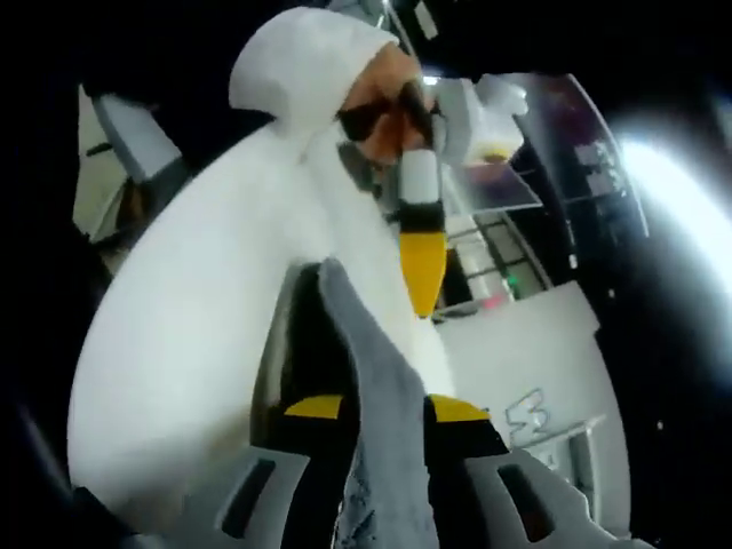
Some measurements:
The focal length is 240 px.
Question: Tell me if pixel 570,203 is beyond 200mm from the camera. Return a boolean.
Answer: True

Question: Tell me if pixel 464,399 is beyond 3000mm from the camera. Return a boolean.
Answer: False

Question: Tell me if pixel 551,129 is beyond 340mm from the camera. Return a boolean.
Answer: True

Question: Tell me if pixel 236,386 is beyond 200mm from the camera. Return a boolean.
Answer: False

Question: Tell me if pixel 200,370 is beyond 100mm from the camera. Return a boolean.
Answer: False

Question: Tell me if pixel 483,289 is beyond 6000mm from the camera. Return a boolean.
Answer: False

